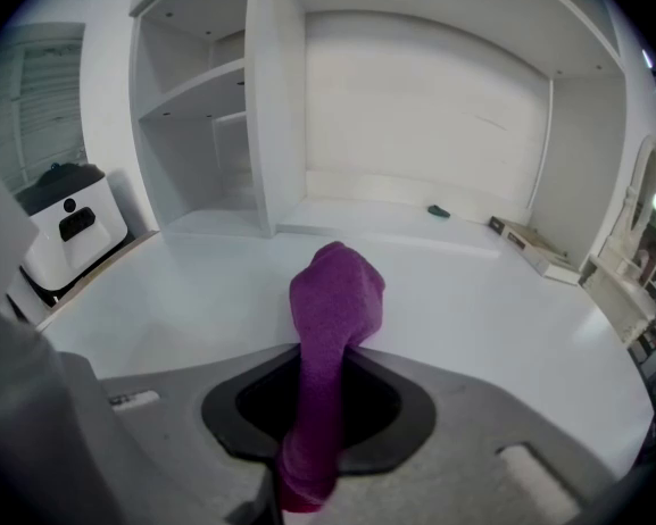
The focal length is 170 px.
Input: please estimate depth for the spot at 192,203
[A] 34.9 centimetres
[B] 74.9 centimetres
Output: [A]
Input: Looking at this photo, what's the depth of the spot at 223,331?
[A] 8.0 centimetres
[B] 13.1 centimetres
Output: [B]
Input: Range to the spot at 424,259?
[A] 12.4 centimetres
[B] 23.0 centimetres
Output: [B]
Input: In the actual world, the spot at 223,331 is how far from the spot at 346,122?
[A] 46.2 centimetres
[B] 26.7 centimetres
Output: [A]
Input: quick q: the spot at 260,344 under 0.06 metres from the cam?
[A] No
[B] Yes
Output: [A]
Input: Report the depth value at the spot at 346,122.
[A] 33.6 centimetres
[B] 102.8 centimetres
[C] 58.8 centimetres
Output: [A]
